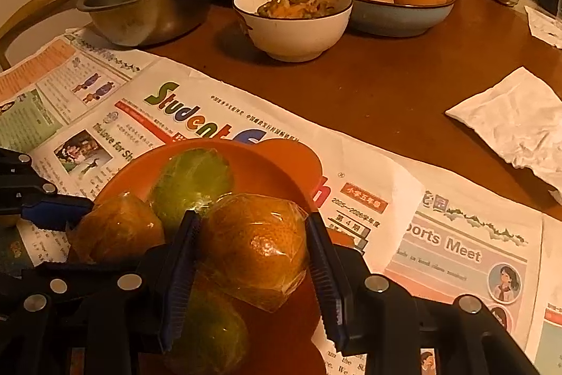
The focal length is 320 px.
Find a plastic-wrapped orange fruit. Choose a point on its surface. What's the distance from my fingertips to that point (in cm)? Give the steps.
Where the fingertips would meet: at (254, 230), depth ≈ 12.9 cm
Plastic-wrapped orange fruit: at (251, 237), depth ≈ 9.6 cm
Ahead = object depth − fingertip depth = 9.6 − 12.9 = -3.3 cm
Right of the fingertips ≈ -0.1 cm
Down from the fingertips ≈ -0.7 cm
Straight-line distance = √(ahead² + right² + down²) = √((-3.3)² + (-0.1)² + (-0.7)²) = 3.4 cm
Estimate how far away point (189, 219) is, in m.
0.109
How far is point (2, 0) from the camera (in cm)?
70.2
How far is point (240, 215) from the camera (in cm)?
10.2
